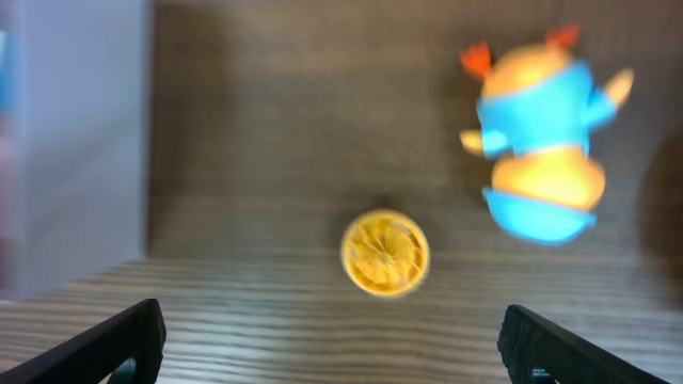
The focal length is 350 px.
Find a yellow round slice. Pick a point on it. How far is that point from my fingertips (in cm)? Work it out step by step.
Where the fingertips would meet: pixel (337, 317), depth ≈ 9.5 cm
Yellow round slice: pixel (385, 246), depth ≈ 20.3 cm
Ahead = object depth - fingertip depth = 20.3 - 9.5 = 10.8 cm
Right of the fingertips ≈ 2.8 cm
Down from the fingertips ≈ -0.2 cm
Distance = sqrt(ahead^2 + right^2 + down^2) = sqrt(10.8^2 + 2.8^2 + (-0.2)^2) = 11.2 cm
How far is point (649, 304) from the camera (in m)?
0.205
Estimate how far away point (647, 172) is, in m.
0.200
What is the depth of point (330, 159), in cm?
22.9
